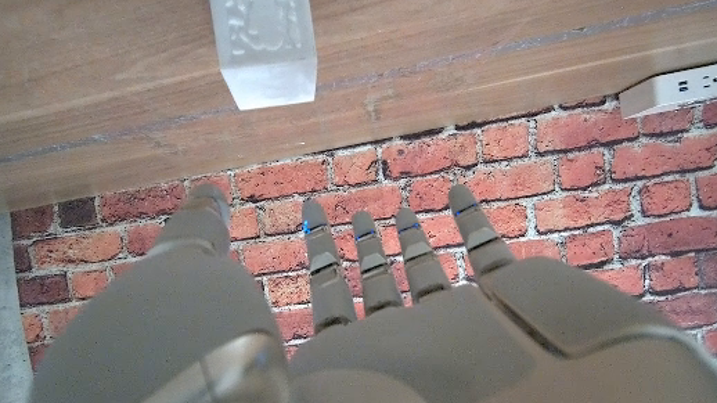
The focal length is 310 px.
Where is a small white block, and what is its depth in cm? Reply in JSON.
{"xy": [260, 39], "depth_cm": 16.6}
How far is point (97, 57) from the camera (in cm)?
22.0
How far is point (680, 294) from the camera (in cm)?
58.3
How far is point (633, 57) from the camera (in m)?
0.39
